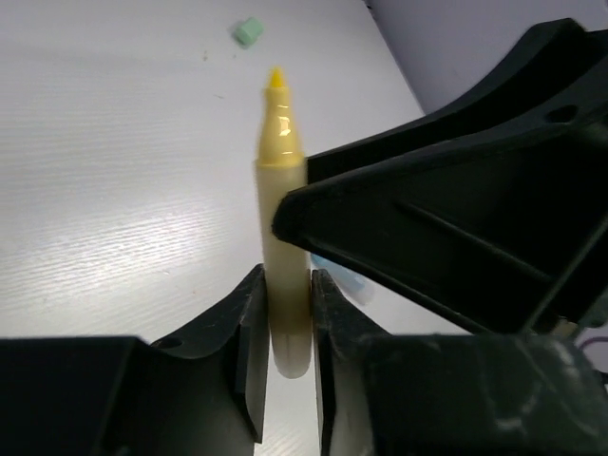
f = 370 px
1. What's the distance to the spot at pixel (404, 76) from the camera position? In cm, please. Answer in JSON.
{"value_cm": 73.5}
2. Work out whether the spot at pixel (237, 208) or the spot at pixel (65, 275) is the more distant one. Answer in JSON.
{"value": "spot at pixel (237, 208)"}
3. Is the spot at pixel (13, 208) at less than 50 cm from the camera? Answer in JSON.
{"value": true}
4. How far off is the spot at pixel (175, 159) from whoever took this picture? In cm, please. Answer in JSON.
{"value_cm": 34.6}
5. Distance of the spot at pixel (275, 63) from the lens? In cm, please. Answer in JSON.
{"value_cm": 49.5}
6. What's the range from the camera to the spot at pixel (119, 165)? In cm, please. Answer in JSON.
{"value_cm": 31.1}
